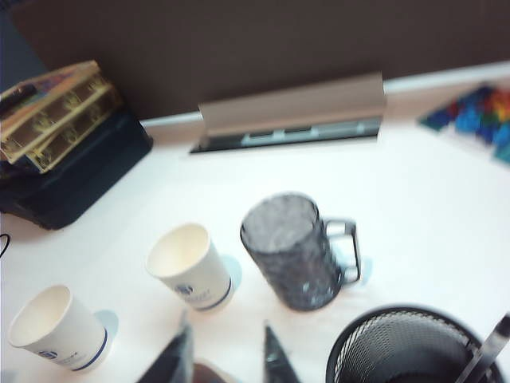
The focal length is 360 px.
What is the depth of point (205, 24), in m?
0.647
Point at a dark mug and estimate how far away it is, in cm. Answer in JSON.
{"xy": [285, 238], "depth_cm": 39.5}
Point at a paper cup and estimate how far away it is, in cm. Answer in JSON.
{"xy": [190, 269], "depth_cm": 34.8}
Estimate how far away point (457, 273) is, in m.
0.334
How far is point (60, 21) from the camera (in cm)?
75.9
